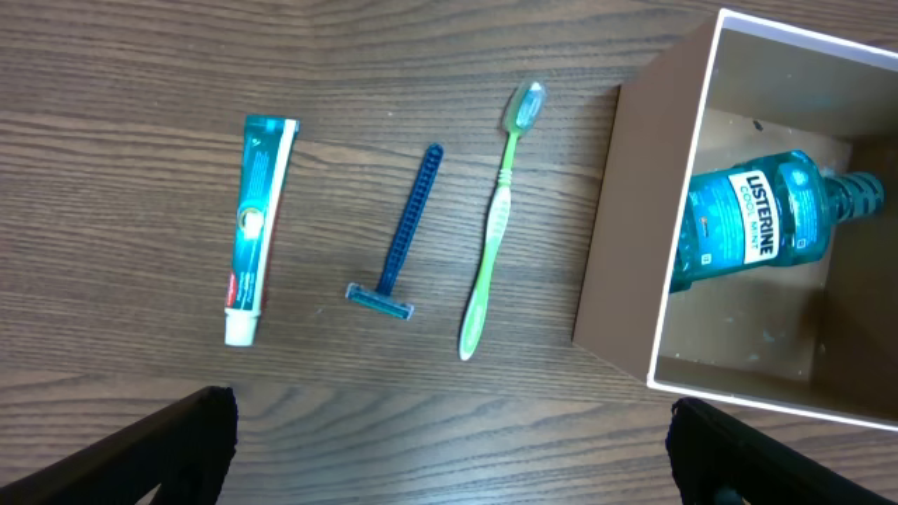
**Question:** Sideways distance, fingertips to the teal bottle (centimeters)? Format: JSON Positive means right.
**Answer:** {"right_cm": 19.8}

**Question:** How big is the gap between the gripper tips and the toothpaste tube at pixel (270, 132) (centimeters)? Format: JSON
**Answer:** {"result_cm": 24.8}

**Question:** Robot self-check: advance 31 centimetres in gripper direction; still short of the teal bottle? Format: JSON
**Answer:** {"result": false}

